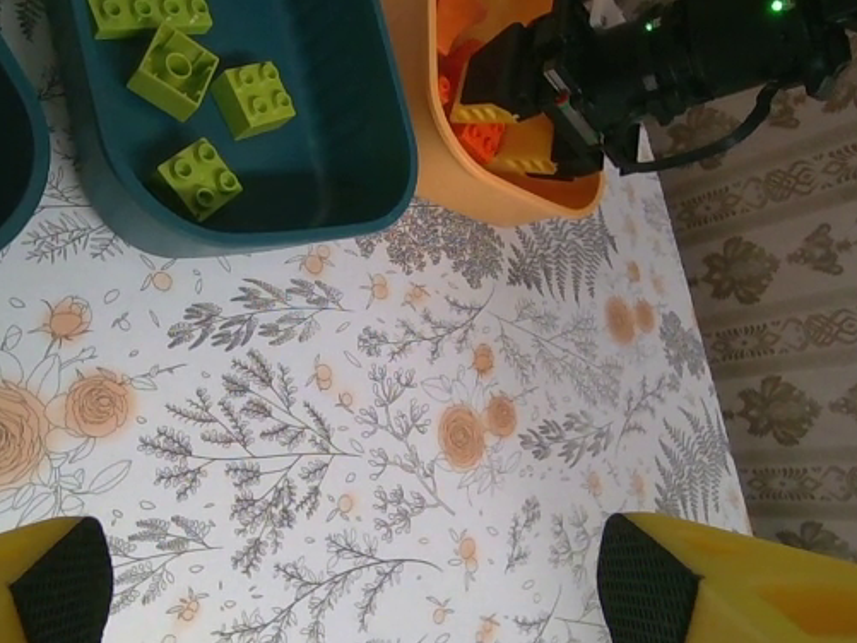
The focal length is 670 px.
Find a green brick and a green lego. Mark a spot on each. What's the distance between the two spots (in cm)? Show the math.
Green brick: pixel (195, 171), depth ≈ 31.4 cm
Green lego: pixel (254, 100), depth ≈ 34.0 cm
Difference across the image ≈ 4.8 cm
Depth difference = 34.0 − 31.4 = 2.6 cm
Straight-line distance = √(difference across the image² + depth difference²) = √(4.8² + 2.6²) = 5.5 cm
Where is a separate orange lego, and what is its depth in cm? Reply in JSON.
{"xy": [462, 11], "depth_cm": 45.5}
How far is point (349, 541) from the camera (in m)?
0.347
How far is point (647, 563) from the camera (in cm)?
8.0
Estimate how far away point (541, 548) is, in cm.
43.2
